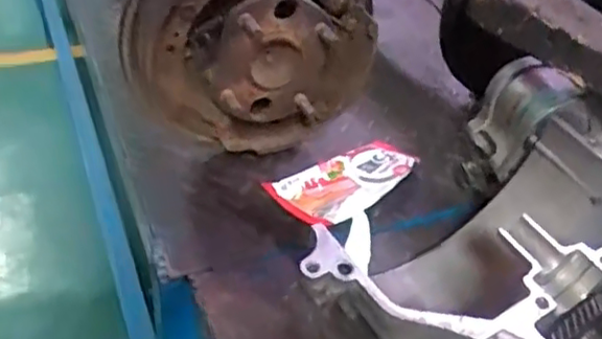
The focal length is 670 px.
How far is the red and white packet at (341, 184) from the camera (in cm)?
71.2
